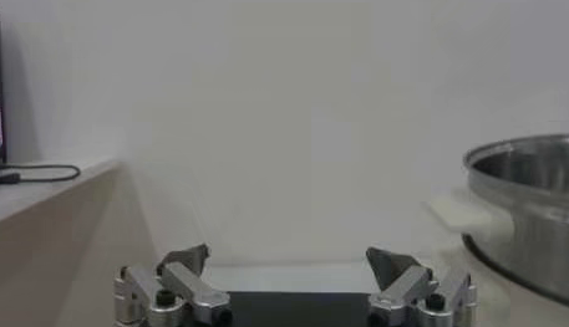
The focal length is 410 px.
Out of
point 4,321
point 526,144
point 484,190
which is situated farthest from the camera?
point 4,321

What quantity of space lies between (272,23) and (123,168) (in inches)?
13.64

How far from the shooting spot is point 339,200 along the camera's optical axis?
669mm

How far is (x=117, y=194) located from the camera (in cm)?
70.2

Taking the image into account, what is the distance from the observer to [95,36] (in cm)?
65.4

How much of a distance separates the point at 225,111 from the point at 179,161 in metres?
0.116

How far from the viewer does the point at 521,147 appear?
45.4 cm

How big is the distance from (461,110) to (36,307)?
2.734 feet

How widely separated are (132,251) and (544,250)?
634 mm

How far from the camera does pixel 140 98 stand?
0.667 m

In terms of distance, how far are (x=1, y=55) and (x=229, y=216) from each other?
1.492 ft

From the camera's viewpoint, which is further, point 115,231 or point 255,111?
point 115,231

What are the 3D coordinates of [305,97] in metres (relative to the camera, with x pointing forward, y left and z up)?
(0.643, -0.033, 0.104)

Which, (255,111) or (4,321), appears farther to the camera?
(4,321)

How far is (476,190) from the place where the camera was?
1.149 ft

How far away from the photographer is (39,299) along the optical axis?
2.499ft

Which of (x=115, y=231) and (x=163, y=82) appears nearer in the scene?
(x=163, y=82)

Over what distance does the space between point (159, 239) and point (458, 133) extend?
0.522 meters

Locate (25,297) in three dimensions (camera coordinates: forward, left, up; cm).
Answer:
(76.4, 49.3, -25.5)

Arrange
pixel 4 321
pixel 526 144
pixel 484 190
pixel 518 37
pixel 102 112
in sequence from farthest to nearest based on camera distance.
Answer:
pixel 4 321, pixel 102 112, pixel 518 37, pixel 526 144, pixel 484 190

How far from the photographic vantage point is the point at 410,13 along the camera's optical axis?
60.6cm

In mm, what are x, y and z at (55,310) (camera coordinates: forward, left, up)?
(764, 434, -277)

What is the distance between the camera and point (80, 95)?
674mm
